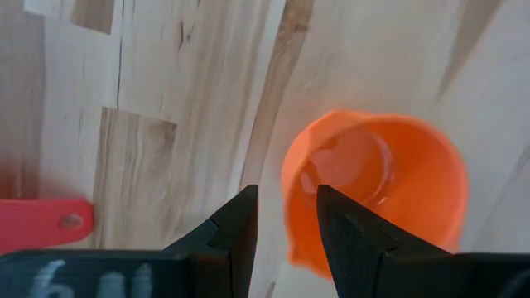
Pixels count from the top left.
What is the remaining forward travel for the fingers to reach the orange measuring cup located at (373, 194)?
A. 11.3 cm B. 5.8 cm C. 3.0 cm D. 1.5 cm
B
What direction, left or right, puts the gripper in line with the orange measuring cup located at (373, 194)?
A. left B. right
B
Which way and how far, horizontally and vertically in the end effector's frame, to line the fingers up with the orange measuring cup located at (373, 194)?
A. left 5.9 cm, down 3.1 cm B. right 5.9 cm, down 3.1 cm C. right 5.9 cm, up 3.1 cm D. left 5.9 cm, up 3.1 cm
B
